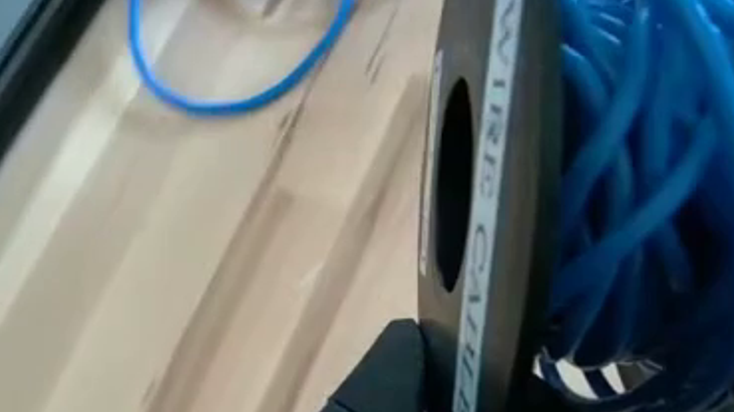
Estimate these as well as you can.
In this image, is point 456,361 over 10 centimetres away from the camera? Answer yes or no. no
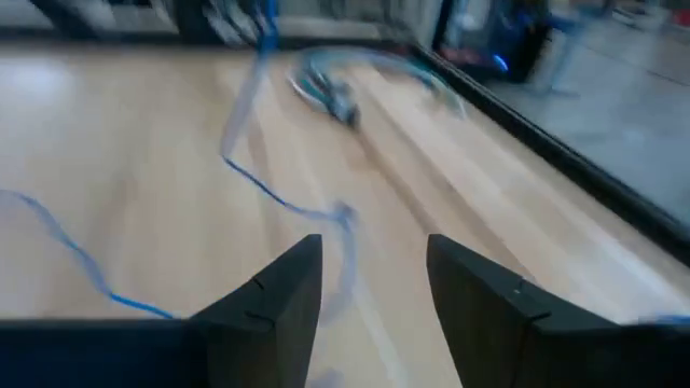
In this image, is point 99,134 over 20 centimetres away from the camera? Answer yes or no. yes
